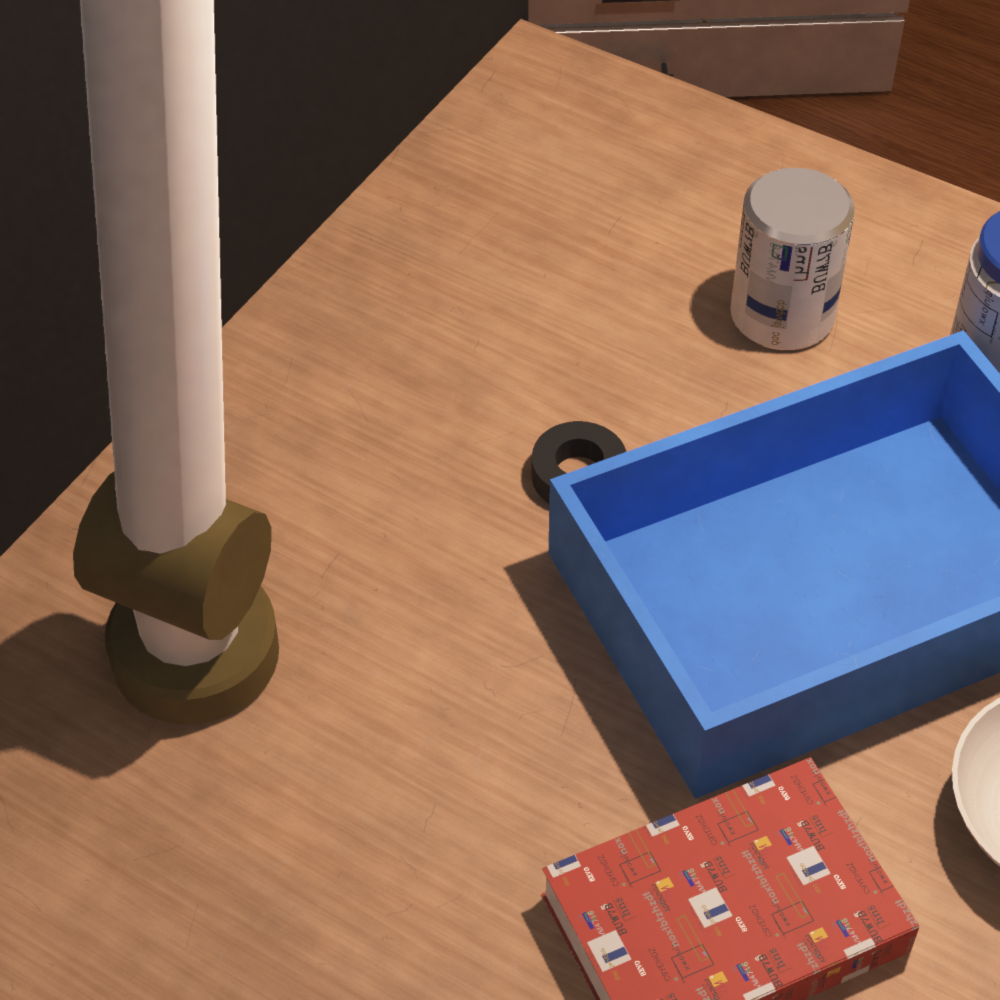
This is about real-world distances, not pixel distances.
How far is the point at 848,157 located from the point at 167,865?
2.484ft

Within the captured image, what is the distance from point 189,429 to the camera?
1063 millimetres

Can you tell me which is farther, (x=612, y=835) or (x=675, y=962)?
(x=612, y=835)

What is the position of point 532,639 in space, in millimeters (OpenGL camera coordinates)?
(20, -87, -1249)

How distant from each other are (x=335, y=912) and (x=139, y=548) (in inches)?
9.18

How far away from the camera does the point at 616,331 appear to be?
4.640ft

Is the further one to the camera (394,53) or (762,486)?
(394,53)

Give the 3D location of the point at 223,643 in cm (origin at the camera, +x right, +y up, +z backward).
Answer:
(-16.5, -8.6, -119.6)

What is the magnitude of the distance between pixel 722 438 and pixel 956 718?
22.5 centimetres

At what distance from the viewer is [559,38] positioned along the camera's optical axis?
5.311ft

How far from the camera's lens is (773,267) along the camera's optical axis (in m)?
1.34

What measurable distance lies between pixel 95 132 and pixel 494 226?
563 mm

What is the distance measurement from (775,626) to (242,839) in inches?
13.93

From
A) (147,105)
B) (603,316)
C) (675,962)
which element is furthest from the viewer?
(603,316)

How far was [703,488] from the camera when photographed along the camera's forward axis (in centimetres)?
129.7

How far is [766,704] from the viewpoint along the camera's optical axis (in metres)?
1.13

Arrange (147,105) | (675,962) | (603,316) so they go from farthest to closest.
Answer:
(603,316), (675,962), (147,105)

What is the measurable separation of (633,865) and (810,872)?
9.8 centimetres

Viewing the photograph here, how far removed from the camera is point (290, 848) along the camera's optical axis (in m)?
1.16

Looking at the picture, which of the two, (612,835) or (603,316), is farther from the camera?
(603,316)

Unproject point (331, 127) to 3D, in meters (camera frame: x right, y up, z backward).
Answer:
(-0.121, 0.267, -1.435)

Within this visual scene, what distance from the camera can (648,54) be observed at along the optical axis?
2.83 m

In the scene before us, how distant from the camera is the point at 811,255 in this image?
4.351 feet
